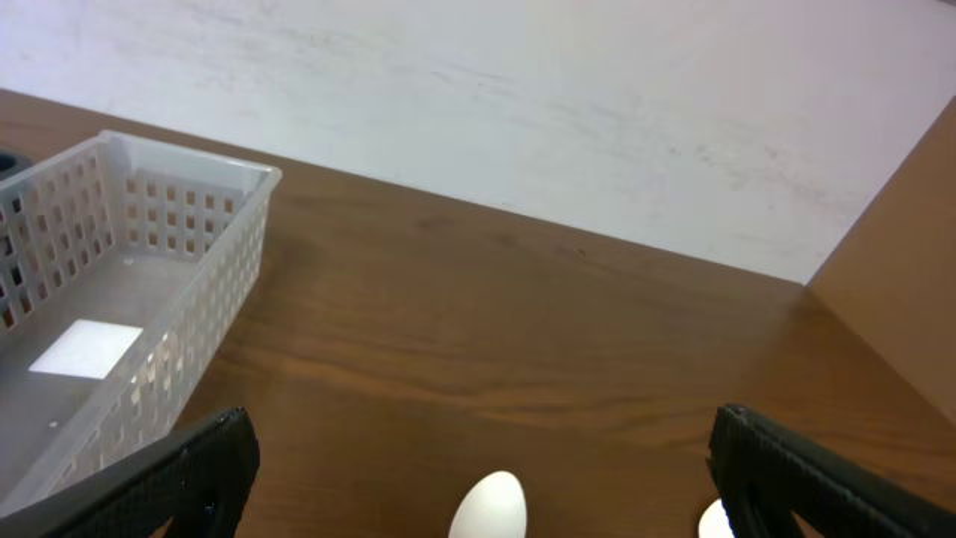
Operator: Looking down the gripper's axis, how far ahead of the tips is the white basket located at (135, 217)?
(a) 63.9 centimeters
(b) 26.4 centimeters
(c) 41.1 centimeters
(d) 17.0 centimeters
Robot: b
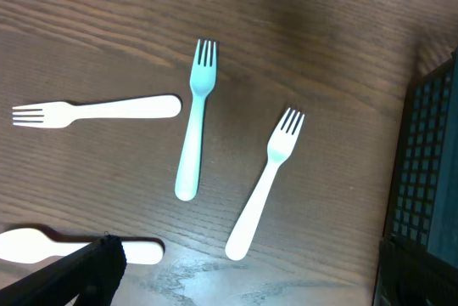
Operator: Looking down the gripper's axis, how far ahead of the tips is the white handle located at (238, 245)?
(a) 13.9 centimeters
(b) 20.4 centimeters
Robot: a
